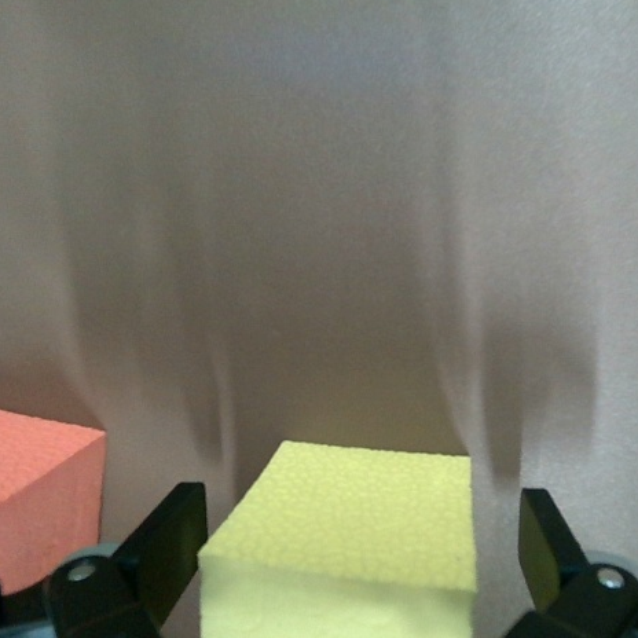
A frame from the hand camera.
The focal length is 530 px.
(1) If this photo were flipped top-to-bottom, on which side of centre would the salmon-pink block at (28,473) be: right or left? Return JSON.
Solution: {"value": "left"}
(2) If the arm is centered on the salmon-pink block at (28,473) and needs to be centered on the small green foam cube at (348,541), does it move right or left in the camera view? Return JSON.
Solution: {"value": "right"}
